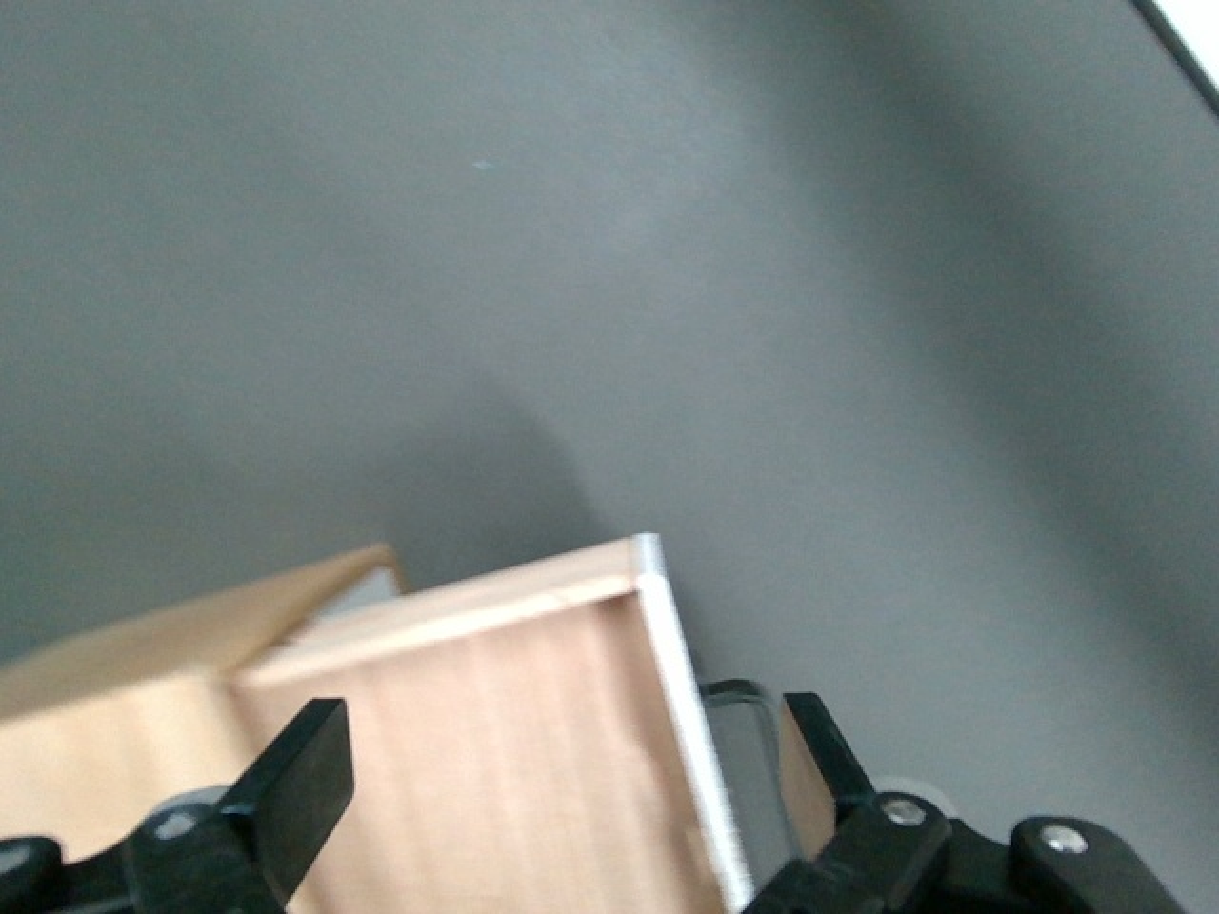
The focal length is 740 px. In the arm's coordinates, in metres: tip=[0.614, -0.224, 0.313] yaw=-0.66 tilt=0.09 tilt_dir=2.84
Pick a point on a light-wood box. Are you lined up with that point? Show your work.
Light-wood box: at (539, 770)
Spot straight below the gripper: (629, 543)
Gap right in the image ≈ -0.051 m
Gap up in the image ≈ -0.128 m
Image right, in the arm's axes = (cos(yaw), sin(yaw)) = (cos(-0.66), sin(-0.66)) = (0.790, -0.613)
Image up, in the arm's axes = (-sin(yaw), cos(yaw)) = (0.613, 0.790)
Move = gap right × image right + gap up × image up = -0.051 × (0.790, -0.613) + (-0.128) × (0.613, 0.790) = (-0.119, -0.070) m
New position = tip + move = (0.614, -0.224) + (-0.119, -0.070) = (0.495, -0.294) m
Distance to move = √((-0.119)² + (-0.070)²) = 0.138 m
Lined up (within 0.02 m)? 0.138 ≥ 0.02, so no
